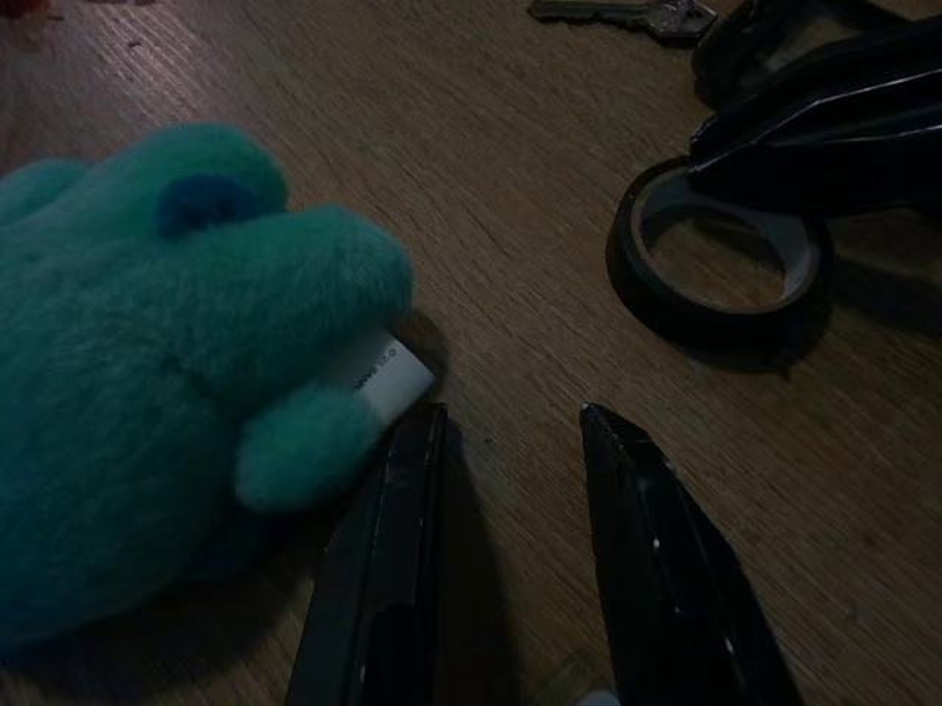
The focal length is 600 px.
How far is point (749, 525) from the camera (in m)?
0.114
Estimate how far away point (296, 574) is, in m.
0.107
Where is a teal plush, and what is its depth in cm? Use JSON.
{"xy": [162, 355], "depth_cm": 8.1}
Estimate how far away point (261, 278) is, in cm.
9.1
